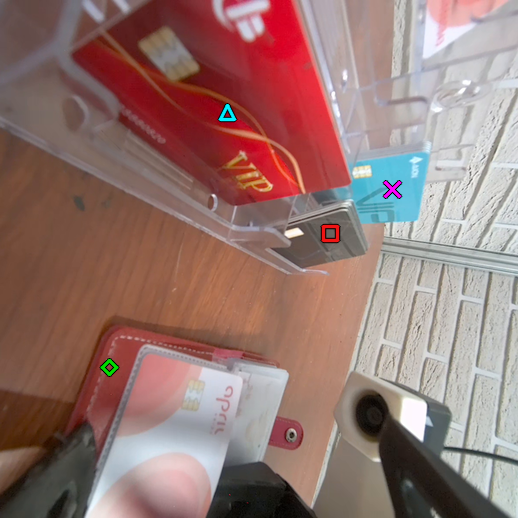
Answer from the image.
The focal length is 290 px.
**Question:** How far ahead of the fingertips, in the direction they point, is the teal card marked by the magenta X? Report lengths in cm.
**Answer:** Roughly 8.9 centimetres.

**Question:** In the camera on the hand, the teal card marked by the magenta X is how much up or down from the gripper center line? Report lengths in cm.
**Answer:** Up 5.6 centimetres.

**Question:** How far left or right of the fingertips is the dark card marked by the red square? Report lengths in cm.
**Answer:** Right 5.0 centimetres.

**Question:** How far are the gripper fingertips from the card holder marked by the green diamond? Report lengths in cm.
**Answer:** Roughly 4.6 centimetres.

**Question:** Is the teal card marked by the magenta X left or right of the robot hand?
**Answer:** Right.

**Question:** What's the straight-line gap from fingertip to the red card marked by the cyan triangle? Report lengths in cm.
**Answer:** Roughly 9.1 centimetres.

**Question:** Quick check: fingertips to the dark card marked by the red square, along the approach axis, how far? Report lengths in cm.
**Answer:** Roughly 7.9 centimetres.

